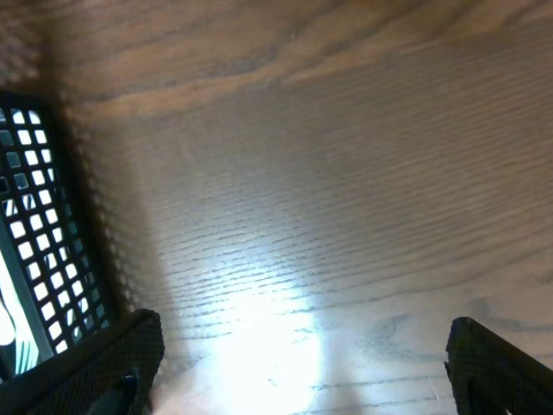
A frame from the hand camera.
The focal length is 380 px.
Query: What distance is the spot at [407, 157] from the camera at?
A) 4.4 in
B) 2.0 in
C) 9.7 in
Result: C)
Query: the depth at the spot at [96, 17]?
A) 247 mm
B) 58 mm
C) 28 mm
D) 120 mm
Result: A)
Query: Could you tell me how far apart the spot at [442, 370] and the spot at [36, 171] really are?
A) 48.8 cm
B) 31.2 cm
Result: B)
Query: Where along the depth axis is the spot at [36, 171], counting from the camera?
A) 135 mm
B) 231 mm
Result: B)
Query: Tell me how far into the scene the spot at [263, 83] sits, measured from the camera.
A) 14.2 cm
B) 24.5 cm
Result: B)
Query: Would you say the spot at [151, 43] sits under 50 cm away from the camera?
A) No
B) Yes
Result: B)
